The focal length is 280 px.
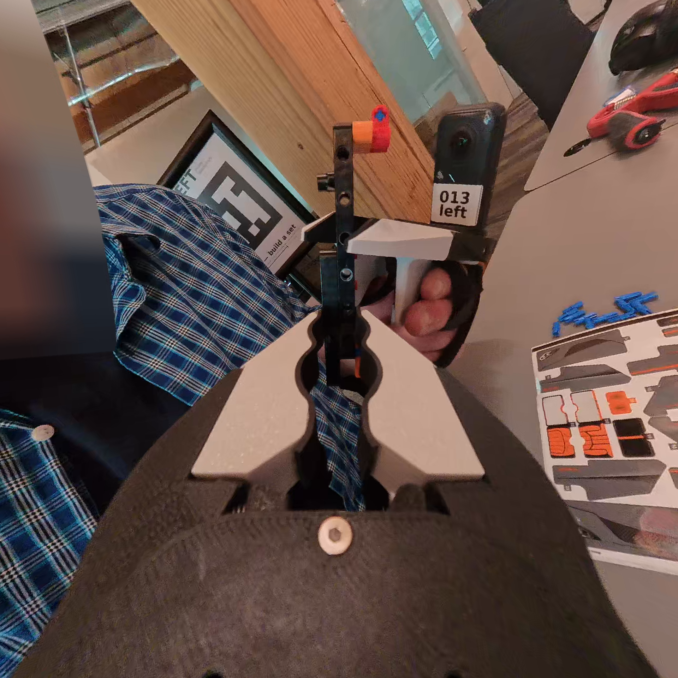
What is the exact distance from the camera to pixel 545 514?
2.22 inches

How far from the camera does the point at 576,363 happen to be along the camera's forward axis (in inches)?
8.80

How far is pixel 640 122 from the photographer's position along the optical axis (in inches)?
12.64

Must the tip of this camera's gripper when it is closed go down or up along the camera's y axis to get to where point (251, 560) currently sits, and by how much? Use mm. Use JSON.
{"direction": "down", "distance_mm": 51}

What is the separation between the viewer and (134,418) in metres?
0.232

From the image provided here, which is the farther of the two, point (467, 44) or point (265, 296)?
point (467, 44)

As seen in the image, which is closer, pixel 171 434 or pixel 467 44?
pixel 171 434

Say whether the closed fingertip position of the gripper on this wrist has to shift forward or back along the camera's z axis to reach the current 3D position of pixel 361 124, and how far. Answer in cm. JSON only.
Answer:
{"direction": "back", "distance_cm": 4.1}

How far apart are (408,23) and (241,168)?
4.060 meters

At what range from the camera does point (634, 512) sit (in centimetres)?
15.4

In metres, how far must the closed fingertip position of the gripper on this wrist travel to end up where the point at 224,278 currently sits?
0.223

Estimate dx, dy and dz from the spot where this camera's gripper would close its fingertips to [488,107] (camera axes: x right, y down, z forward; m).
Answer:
(0.098, -0.137, 0.035)

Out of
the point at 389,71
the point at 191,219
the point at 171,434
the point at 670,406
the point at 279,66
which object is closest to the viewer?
the point at 171,434

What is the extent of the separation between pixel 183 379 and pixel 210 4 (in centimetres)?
51.1

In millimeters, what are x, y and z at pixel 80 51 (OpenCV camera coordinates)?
(-1812, -2017, 1992)

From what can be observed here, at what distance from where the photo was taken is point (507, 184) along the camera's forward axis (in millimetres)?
2268

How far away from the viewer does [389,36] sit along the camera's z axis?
9.931ft

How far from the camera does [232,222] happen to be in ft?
2.073

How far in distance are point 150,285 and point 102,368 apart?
8.4 cm

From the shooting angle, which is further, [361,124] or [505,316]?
[505,316]

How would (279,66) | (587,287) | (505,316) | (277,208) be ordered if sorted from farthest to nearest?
(277,208), (279,66), (505,316), (587,287)

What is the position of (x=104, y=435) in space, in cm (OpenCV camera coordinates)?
(-18.0, 7.4, 21.8)

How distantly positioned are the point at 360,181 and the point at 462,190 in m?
0.305

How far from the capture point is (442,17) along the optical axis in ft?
9.834

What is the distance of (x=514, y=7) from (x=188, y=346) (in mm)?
1016

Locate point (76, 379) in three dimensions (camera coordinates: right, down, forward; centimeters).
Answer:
(-20.4, 3.1, 22.2)

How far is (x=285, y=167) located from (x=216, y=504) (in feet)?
1.990
